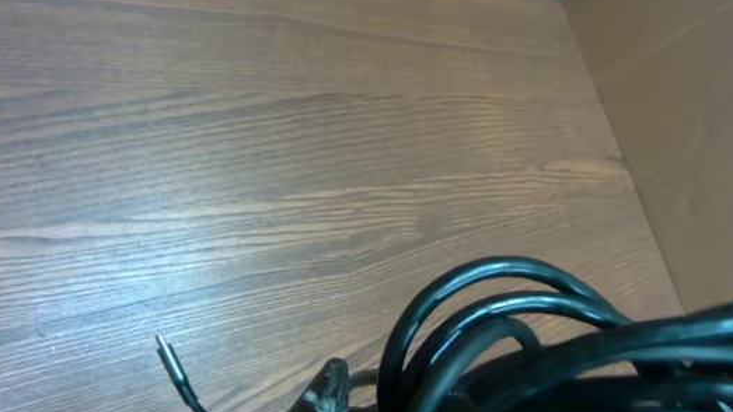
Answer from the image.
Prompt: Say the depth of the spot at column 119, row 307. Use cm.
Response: The camera is 37 cm from the spot at column 119, row 307.

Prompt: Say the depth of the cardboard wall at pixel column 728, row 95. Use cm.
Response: The camera is 70 cm from the cardboard wall at pixel column 728, row 95.

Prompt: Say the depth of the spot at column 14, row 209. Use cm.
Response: The camera is 36 cm from the spot at column 14, row 209.

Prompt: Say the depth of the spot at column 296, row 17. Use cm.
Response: The camera is 56 cm from the spot at column 296, row 17.

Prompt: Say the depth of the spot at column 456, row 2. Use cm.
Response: The camera is 73 cm from the spot at column 456, row 2.

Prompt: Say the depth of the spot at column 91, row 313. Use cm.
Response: The camera is 36 cm from the spot at column 91, row 313.

